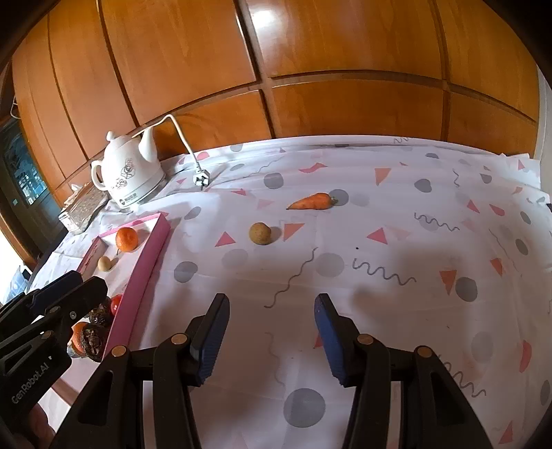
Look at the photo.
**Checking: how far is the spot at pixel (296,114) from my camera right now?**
0.376 m or so.

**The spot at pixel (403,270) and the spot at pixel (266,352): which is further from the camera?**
The spot at pixel (403,270), by depth.

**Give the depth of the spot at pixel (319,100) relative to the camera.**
Roughly 0.343 m from the viewpoint.

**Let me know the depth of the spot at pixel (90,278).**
Its depth is about 0.103 m.

